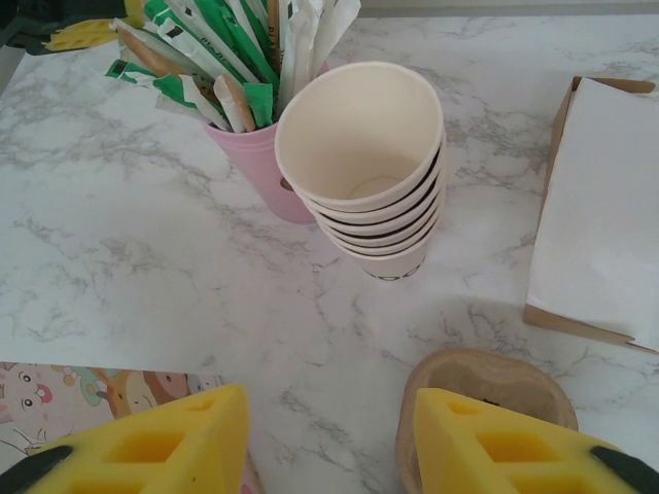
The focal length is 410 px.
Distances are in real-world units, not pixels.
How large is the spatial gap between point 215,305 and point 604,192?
35.5cm

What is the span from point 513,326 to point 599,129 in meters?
0.174

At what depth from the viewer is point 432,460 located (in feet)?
0.258

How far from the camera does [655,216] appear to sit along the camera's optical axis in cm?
30.1

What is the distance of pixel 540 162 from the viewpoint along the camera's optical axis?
380 mm

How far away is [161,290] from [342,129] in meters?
0.288

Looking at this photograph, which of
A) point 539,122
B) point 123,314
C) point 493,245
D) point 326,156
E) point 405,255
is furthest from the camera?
point 123,314

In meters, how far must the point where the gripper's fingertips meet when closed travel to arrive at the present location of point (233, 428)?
0.023

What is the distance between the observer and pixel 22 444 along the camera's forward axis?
0.171 metres

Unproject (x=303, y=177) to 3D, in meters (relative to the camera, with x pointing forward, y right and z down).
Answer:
(0.230, -0.015, -0.041)

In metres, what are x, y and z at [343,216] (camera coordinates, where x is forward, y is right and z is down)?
(0.213, 0.007, -0.018)

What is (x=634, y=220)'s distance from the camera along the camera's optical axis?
302 mm

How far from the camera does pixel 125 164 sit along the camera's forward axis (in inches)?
19.64

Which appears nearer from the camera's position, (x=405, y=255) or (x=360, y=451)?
(x=405, y=255)

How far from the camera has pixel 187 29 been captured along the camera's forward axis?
0.771 feet

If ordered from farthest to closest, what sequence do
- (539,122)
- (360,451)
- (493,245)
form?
(539,122), (493,245), (360,451)

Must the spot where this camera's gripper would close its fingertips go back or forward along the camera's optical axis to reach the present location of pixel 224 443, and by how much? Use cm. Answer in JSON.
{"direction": "back", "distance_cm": 1.7}

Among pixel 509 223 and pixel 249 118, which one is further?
pixel 509 223

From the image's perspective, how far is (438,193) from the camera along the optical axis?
0.238 metres

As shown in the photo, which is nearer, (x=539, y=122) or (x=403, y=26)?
(x=539, y=122)

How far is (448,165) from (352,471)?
29.2 centimetres

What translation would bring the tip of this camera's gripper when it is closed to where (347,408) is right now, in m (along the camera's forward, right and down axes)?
(0.254, 0.015, 0.100)

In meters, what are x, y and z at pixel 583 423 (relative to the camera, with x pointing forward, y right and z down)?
(0.307, 0.193, 0.132)

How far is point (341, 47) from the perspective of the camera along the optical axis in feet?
1.580

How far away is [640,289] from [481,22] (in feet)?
1.083

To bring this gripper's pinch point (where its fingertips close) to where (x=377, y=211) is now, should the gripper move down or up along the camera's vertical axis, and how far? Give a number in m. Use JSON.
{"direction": "up", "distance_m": 0.055}

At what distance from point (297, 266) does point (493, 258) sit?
0.600ft
